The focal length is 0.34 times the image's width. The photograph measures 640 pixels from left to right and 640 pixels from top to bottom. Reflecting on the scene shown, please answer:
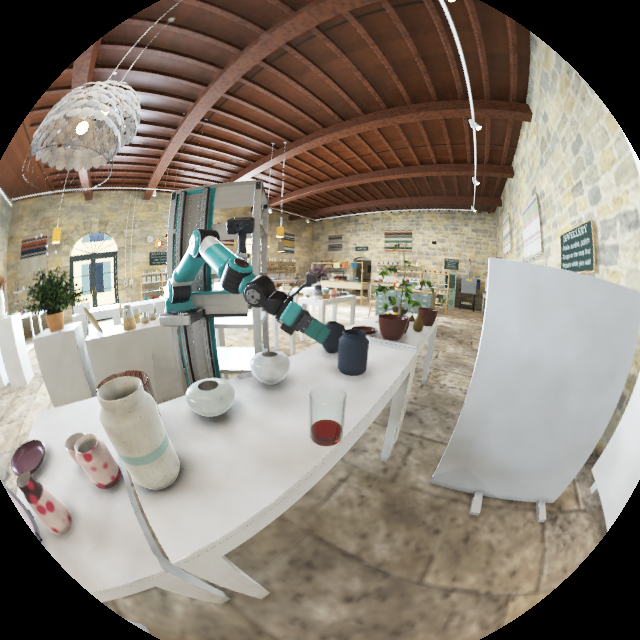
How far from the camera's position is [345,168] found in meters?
5.586

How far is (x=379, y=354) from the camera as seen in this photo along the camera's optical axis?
3.389 feet

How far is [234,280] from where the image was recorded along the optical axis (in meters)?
0.493

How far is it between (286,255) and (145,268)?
7.457 meters

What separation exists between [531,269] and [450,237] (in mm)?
9990

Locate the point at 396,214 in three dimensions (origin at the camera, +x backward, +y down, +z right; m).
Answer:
(-9.618, -5.383, 3.903)

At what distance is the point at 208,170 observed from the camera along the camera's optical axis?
16.403 ft

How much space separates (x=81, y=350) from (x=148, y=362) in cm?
73.0

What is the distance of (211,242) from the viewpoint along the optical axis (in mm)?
557

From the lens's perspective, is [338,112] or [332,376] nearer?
[332,376]

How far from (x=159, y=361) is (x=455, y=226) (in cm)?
1112.3

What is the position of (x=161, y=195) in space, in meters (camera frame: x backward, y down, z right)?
(-5.671, -4.751, -6.049)

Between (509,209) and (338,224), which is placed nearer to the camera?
(509,209)

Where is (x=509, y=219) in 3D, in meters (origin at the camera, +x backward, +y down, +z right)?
(-4.389, -3.172, 5.982)

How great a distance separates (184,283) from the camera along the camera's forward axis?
0.776m

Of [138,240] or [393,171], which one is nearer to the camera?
[393,171]

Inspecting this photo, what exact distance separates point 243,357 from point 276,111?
4.713 meters

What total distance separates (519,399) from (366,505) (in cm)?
94.2

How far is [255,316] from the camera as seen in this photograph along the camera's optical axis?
1057 millimetres

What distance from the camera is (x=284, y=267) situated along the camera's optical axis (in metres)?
11.623

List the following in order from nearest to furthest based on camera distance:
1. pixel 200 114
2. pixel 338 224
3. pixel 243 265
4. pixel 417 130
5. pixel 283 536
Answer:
1. pixel 243 265
2. pixel 283 536
3. pixel 200 114
4. pixel 417 130
5. pixel 338 224

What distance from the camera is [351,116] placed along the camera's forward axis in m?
3.013

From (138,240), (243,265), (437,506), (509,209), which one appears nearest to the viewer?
(243,265)
